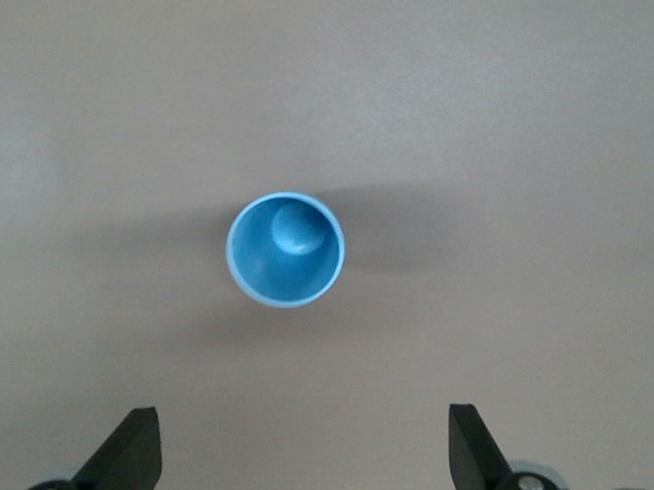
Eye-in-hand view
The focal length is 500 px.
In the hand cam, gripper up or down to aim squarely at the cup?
Move up in the image.
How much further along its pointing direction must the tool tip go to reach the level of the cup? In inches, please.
Roughly 11.3 in.
